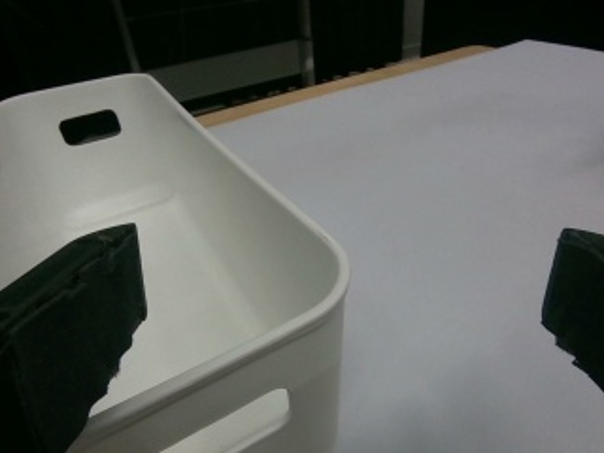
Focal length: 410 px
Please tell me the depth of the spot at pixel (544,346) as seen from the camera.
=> About 196 mm.
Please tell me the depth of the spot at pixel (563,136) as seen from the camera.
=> About 373 mm.
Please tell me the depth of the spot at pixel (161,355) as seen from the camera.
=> About 208 mm.
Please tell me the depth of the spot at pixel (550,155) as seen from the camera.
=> About 345 mm.
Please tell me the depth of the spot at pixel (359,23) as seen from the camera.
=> About 2067 mm.
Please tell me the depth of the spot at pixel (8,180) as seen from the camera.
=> About 205 mm.
